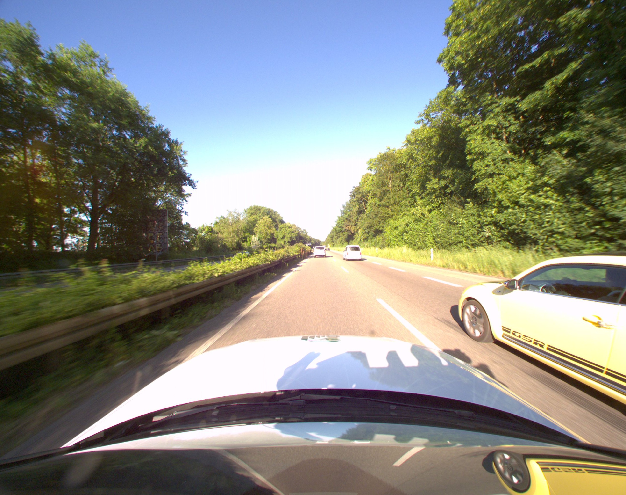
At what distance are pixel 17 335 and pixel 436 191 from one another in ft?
96.2

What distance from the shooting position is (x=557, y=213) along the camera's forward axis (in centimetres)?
1081

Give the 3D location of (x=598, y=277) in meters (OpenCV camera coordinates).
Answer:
(2.72, 0.30, 2.27)

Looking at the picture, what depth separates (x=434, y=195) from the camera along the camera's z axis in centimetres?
3130

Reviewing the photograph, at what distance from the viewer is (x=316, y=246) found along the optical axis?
35.0 m

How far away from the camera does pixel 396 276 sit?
12039mm

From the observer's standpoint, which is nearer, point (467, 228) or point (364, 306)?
point (364, 306)

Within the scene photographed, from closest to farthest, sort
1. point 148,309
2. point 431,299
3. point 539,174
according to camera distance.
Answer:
1. point 148,309
2. point 431,299
3. point 539,174

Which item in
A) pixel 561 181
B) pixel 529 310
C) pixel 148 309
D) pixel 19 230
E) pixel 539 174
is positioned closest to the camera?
pixel 529 310

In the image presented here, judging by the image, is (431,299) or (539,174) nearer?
(431,299)

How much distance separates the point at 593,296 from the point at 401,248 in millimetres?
26288

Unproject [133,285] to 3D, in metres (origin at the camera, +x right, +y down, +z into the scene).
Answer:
(-3.08, 0.64, 3.93)

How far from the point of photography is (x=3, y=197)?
13.4 metres

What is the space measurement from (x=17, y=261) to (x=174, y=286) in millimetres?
20077

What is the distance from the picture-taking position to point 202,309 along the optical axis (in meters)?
5.42

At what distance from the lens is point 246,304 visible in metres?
6.33

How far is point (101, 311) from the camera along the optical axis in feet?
9.95

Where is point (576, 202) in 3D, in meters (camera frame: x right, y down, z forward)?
(11.49, -1.90, 10.39)

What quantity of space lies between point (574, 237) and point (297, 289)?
40.7 feet

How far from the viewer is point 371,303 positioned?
641 centimetres

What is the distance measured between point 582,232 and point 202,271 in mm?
14745

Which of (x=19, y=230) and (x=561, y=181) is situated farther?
(x=19, y=230)

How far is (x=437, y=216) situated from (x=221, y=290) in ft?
80.2
